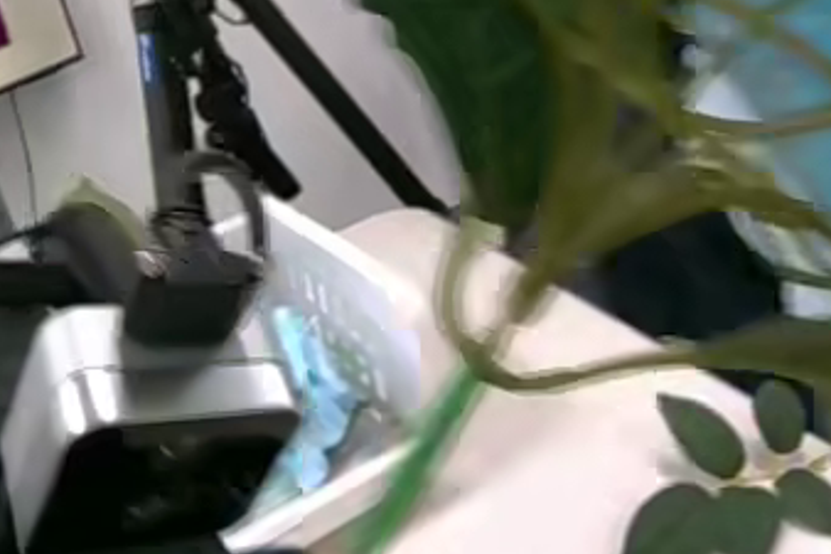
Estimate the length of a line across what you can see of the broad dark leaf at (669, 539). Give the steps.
Real size ≈ 4.7 cm
Edge pixels: (625, 539), (719, 539)
Size in the image = 719 − 625 = 94 px
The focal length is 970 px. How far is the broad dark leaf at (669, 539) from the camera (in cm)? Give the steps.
Distance = focal length × real size ÷ size in the image = 970 × 4.7 ÷ 94 = 48.5 cm
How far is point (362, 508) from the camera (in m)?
0.576
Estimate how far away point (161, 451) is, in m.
0.160
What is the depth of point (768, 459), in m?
0.543
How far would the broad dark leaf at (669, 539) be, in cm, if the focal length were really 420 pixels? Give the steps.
Distance = focal length × real size ÷ size in the image = 420 × 4.7 ÷ 94 = 21.0 cm
